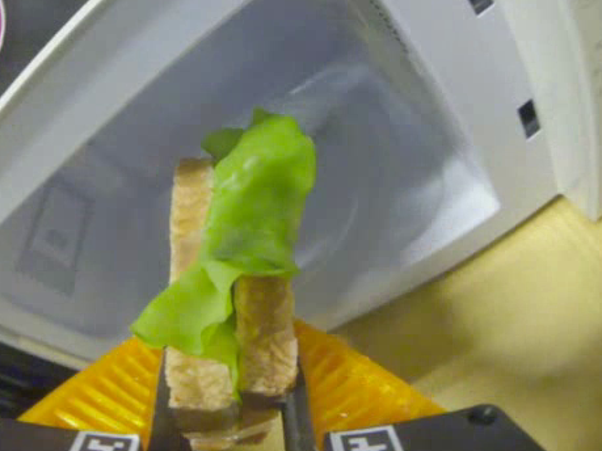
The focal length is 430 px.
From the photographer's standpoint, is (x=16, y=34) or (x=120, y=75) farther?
(x=16, y=34)

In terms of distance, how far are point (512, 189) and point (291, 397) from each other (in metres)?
0.182

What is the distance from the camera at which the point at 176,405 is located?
0.097m

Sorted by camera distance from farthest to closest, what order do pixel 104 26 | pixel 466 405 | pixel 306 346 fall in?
1. pixel 466 405
2. pixel 306 346
3. pixel 104 26

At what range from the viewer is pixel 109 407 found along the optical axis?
88 mm

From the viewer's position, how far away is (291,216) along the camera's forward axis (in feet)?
0.398

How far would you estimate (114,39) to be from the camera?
9.7cm

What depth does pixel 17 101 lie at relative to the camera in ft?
0.333

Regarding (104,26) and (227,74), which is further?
(227,74)

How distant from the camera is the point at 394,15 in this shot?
12.1 centimetres

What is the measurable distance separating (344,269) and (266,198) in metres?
0.161

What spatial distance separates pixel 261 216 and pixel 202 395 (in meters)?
0.058

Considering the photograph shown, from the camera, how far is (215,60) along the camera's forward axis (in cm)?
36.0

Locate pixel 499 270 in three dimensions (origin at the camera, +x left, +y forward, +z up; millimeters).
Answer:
(-129, 252, -39)

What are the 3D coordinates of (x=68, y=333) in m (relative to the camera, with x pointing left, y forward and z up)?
(0.139, 0.228, -0.085)

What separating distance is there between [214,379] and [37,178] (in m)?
0.099

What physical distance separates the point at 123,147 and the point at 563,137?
36.7 centimetres

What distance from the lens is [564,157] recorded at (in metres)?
0.192

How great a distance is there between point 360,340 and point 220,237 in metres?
0.199

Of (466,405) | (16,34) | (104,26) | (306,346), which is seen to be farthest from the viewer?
(16,34)

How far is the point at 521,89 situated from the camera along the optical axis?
0.525ft

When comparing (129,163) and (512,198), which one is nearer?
(512,198)

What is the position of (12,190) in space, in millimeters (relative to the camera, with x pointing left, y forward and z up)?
(105, 128, 10)
